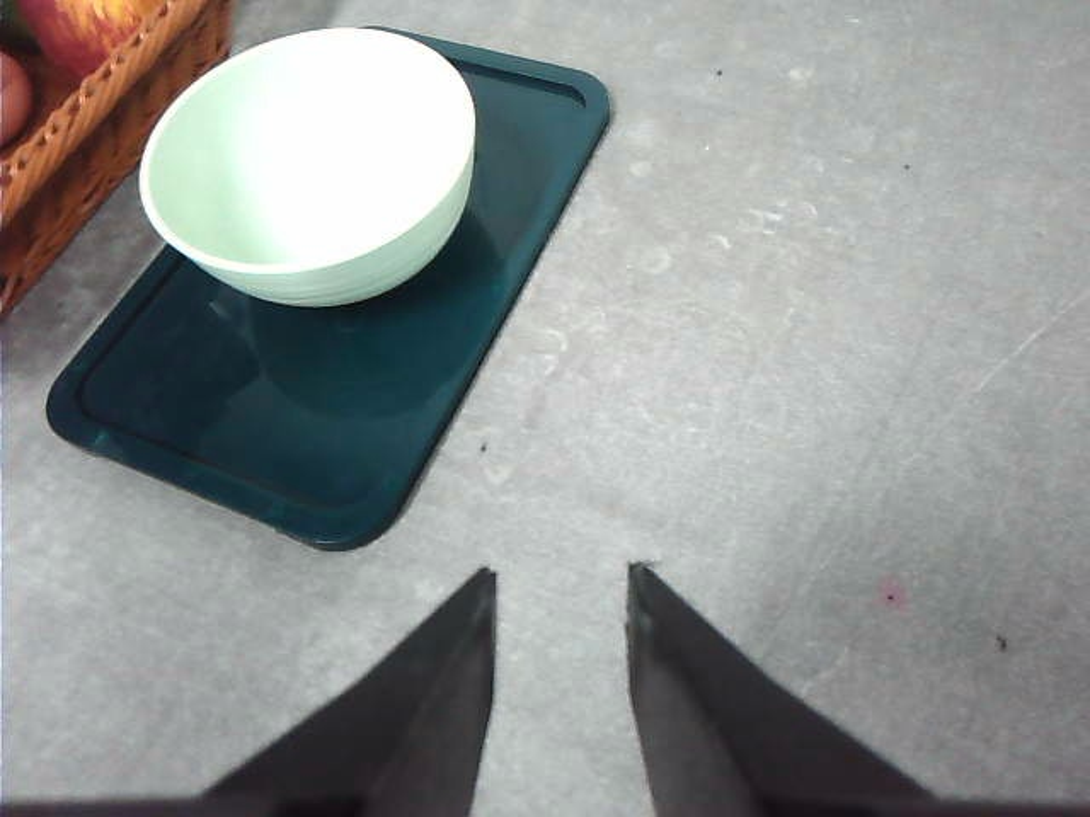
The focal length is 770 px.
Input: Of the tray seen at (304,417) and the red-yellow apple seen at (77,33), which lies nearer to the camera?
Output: The tray
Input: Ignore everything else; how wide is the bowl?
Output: 131 mm
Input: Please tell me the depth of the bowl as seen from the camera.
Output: 358 mm
